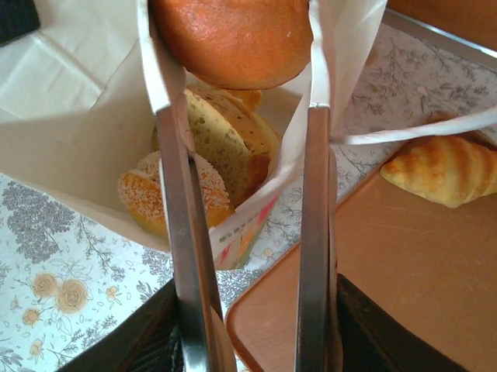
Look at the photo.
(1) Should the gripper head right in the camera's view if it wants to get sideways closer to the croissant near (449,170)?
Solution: yes
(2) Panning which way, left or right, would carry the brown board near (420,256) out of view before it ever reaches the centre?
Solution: left
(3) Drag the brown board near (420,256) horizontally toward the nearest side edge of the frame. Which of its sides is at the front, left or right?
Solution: right
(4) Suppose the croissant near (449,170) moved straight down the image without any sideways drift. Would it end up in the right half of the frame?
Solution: yes
